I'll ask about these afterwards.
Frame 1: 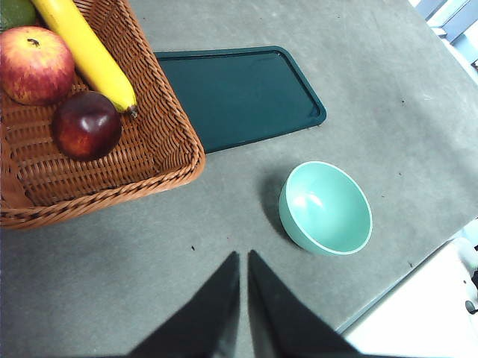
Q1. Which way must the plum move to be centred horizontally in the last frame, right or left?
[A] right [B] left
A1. A

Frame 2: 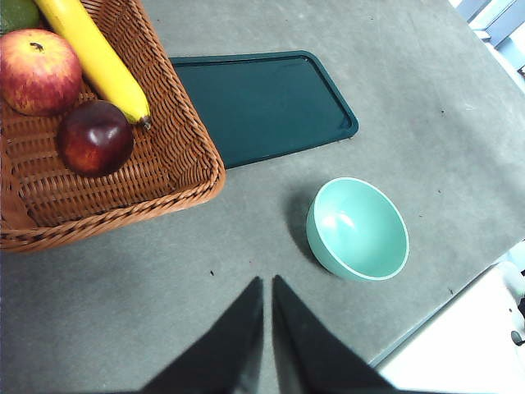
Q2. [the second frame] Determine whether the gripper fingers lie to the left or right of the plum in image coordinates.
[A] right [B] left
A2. A

